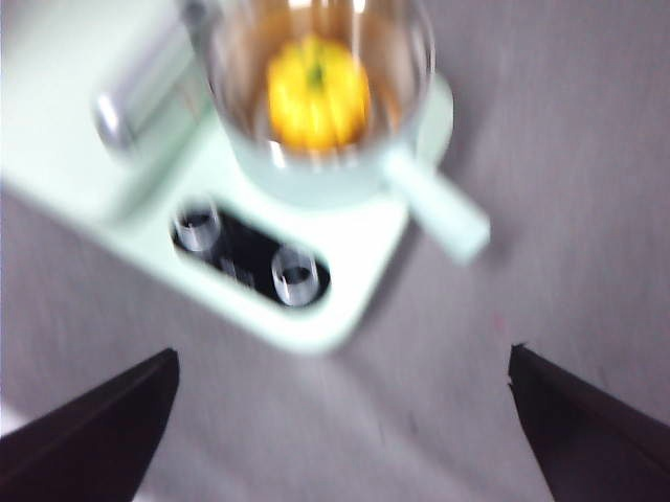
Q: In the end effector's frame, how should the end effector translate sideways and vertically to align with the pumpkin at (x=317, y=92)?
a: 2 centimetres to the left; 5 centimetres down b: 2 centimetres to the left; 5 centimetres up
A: b
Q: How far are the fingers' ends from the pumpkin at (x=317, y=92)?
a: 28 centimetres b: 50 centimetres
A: a
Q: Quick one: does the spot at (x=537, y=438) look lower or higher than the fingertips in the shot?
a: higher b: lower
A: b
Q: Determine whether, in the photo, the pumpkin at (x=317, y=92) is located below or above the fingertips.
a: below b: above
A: b
